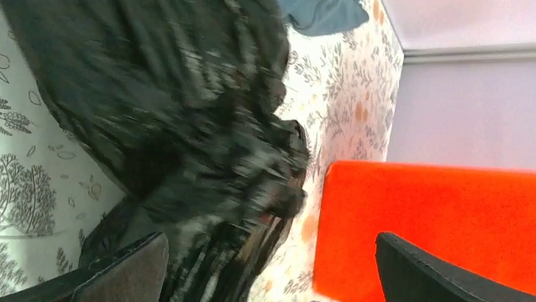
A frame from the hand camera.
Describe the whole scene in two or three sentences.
A crumpled, shiny black plastic bag or sheet lies across a pale surface printed with leaves and plants. A plain bright red shape is on the right, and part of a blue-grey item that looks like fabric shows at the top. Two dark gripper fingers reach in from the bottom edge.
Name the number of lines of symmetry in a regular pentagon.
A regular pentagon has five lines of symmetry.
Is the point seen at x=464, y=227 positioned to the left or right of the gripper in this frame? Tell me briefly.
right
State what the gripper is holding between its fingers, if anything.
Nothing that can be seen; the fingers are apart.
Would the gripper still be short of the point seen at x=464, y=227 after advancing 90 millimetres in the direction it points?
Yep.
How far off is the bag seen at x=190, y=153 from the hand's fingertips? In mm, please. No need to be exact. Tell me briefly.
Around 87 millimetres to the bag seen at x=190, y=153.
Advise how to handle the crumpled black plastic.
Pinch a loose fold and lift it slowly so that the thin plastic doesn't tear or snag.
